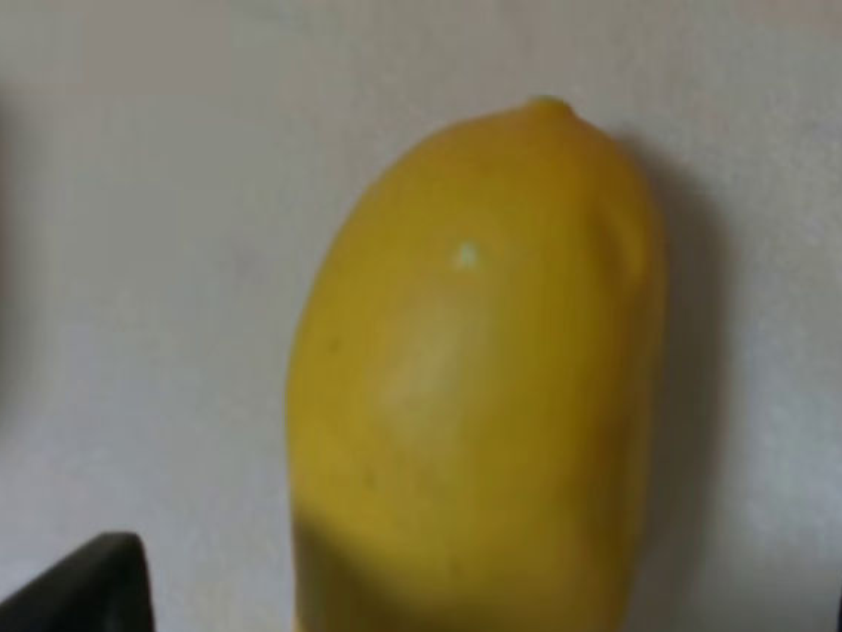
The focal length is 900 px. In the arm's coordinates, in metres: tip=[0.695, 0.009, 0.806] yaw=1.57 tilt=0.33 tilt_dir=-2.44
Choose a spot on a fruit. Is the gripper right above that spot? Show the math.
Fruit: at (479, 340)
Spot straight below the gripper: (501, 556)
Gap right in the picture ≈ -0.003 m
Gap up in the picture ≈ 0.031 m
Picture right, in the arm's axes = (cos(yaw), sin(yaw)) = (cos(1.57), sin(1.57)) = (0.001, 1.000)
Picture up, in the arm's axes = (-sin(yaw), cos(yaw)) = (-1.000, 0.001)
Move = gap right × picture right + gap up × picture up = -0.003 × (0.001, 1.000) + 0.031 × (-1.000, 0.001) = (-0.031, -0.003) m
New position = tip + move = (0.695, 0.009) + (-0.031, -0.003) = (0.664, 0.006) m
Length of the move = √((-0.031)² + (-0.003)²) = 0.031 m
Lined up (within 0.02 m)? 0.031 ≥ 0.02, so no
